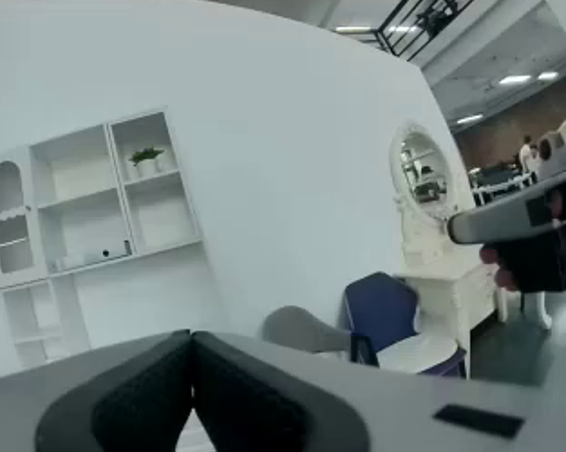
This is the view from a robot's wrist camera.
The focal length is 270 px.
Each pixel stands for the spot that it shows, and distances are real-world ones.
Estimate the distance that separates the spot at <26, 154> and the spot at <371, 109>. 2.05 meters
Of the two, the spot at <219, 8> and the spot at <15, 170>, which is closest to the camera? The spot at <15, 170>
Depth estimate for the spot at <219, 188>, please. 1.39 meters
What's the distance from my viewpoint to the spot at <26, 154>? 0.85 meters
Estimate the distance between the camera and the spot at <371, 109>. 1.78 meters
